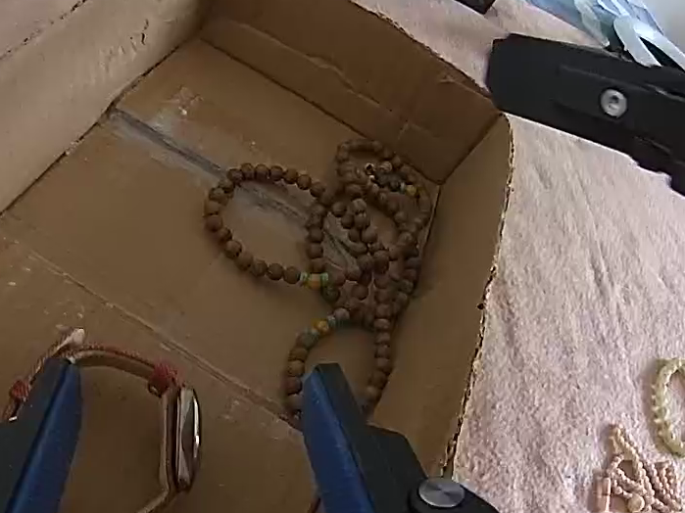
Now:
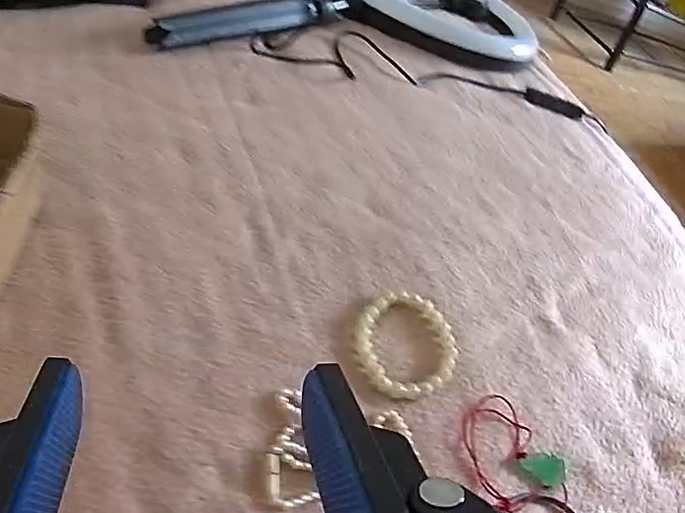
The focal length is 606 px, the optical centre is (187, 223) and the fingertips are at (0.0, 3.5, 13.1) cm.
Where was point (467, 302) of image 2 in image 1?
out of view
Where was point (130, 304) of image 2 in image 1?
[521, 313]
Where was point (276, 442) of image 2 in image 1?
[610, 467]
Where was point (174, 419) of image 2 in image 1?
[553, 431]
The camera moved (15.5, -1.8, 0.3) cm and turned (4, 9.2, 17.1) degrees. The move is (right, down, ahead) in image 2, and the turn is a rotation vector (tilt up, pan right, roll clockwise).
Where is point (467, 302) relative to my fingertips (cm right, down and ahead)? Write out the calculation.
In image 1: out of view, so can't triangulate
Estimated depth ~ 31.4 cm
Right of the camera ~ 15.8 cm
Down from the camera ~ 4.4 cm
Offset = (right, down, depth) - fingertips = (15.8, 4.4, 31.4) - (0.0, 3.5, 13.1) = (15.8, 0.9, 18.3) cm
Between the fingers? no
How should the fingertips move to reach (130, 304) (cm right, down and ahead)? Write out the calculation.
In image 1: (521, 313)
Lens distortion: too large to triangulate
Estimated depth ~ 28.1 cm
Right of the camera = (x - centre x) * depth / focal length = (130 - 187) * 28.1 / 606 = -2.6 cm
Down from the camera = (y - centre y) * depth / focal length = (304 - 223) * 28.1 / 606 = 3.8 cm
Offset = (right, down, depth) - fingertips = (-2.6, 3.8, 28.1) - (0.0, 3.5, 13.1) = (-2.6, 0.3, 15.0) cm
Between the fingers? no
